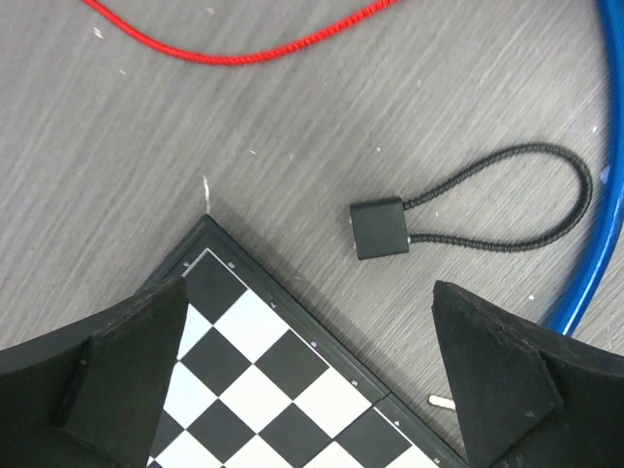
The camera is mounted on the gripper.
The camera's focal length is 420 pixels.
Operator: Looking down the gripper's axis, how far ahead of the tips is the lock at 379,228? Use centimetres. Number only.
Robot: 7.9
